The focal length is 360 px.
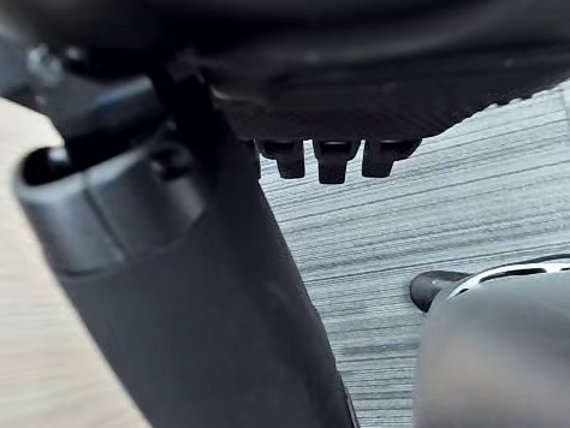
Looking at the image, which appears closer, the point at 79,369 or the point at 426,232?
the point at 79,369

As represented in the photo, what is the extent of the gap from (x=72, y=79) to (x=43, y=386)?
394mm

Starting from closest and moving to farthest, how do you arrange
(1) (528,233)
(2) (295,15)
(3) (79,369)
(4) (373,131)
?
1. (2) (295,15)
2. (4) (373,131)
3. (3) (79,369)
4. (1) (528,233)

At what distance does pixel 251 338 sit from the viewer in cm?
6.0

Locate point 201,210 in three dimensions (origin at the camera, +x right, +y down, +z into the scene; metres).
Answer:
(-0.012, 0.000, 0.054)

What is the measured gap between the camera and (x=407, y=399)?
0.548 meters

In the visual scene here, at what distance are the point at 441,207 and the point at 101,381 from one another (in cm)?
53.3

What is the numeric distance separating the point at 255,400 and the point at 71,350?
1.281ft

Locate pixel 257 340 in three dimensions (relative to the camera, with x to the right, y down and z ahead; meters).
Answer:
(-0.005, 0.021, 0.061)

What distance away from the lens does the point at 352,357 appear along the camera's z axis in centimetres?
59.1

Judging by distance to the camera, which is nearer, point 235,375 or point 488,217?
point 235,375

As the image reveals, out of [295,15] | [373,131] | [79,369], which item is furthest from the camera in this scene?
[79,369]

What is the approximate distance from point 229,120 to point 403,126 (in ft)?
0.105

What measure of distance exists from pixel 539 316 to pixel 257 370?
114 millimetres

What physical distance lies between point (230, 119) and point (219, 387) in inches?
1.79

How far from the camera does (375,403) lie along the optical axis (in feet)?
1.848

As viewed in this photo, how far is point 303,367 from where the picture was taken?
0.220 feet

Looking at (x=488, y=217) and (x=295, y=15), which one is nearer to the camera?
(x=295, y=15)

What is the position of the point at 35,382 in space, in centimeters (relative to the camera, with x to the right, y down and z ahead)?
(-22.7, 15.4, 33.5)

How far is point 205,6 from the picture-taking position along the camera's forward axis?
44mm

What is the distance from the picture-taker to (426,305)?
1.781 feet

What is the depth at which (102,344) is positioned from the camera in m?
0.058

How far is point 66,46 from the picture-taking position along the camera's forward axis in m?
0.049
